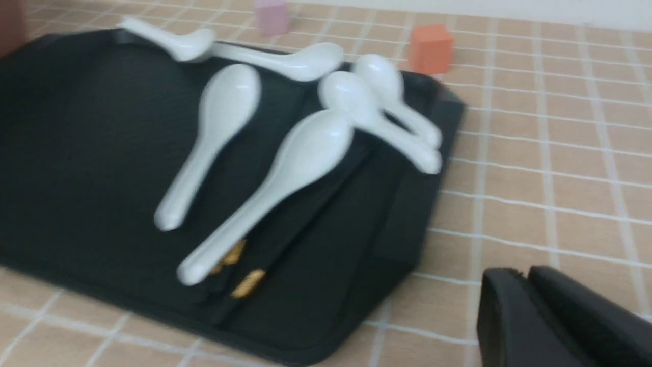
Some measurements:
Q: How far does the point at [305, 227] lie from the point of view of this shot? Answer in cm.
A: about 31.8 cm
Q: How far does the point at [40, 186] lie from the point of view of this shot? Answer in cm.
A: about 35.2 cm
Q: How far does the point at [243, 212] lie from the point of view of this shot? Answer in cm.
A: about 30.7 cm
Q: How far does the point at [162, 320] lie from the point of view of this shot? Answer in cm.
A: about 26.3 cm
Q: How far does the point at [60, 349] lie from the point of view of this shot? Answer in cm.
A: about 26.0 cm
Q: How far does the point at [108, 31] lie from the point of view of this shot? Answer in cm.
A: about 52.3 cm
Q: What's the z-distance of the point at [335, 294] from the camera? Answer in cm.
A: about 27.8 cm
